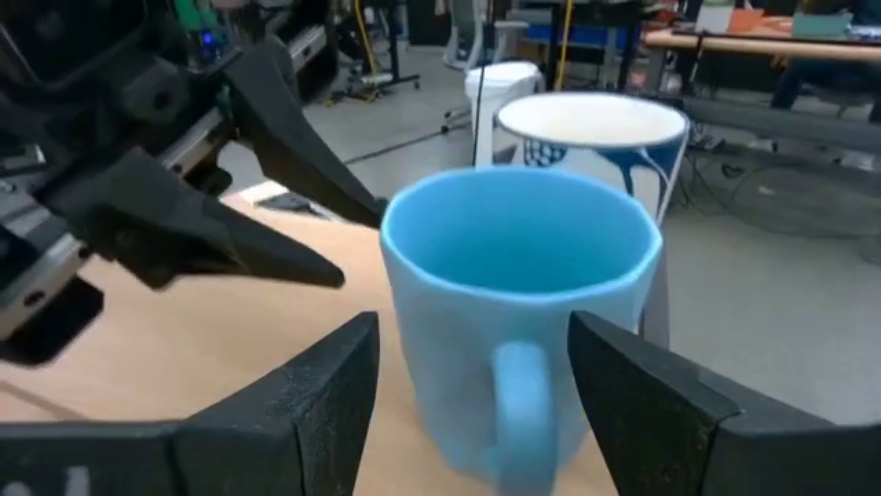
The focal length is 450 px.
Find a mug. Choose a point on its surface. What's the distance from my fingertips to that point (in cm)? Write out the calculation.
Where the fingertips would meet: at (479, 326), depth ≈ 10.9 cm
Mug: at (610, 137), depth ≈ 17.6 cm
Ahead = object depth − fingertip depth = 17.6 − 10.9 = 6.7 cm
Right of the fingertips ≈ 5.9 cm
Down from the fingertips ≈ -6.4 cm
Distance = √(ahead² + right² + down²) = √(6.7² + 5.9² + (-6.4)²) = 11.0 cm
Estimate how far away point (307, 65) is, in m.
0.202
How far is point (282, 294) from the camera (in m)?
0.273
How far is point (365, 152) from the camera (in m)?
3.190
